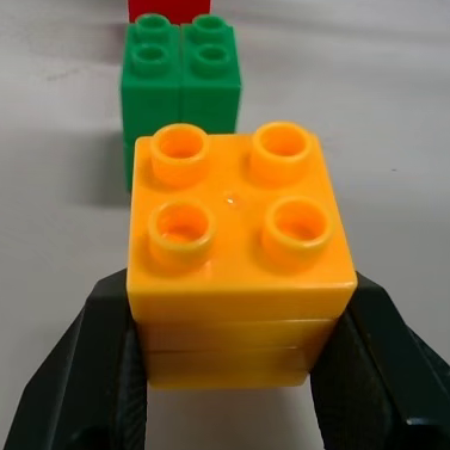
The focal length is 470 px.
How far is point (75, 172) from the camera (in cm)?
15.5
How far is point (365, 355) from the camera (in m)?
0.066
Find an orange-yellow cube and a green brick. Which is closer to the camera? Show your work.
Orange-yellow cube: at (236, 235), depth ≈ 7.1 cm
Green brick: at (210, 94), depth ≈ 12.8 cm
Comparison: 7.1 < 12.8
Answer: orange-yellow cube
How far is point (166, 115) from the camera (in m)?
0.133
